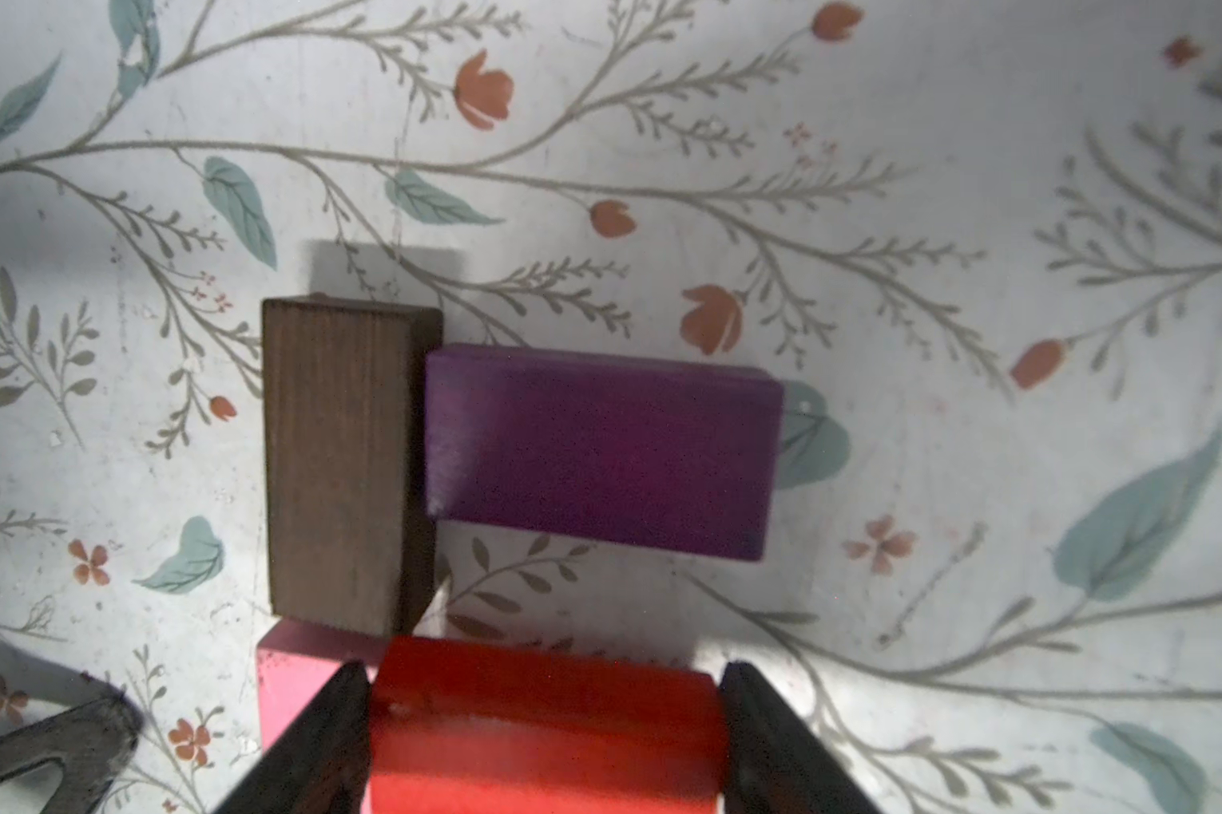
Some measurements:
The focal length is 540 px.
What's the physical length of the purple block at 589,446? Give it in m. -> Approx. 0.058 metres
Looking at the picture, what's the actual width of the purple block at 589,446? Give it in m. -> Approx. 0.029 metres
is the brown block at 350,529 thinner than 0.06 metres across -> Yep
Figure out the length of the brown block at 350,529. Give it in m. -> Approx. 0.060 metres
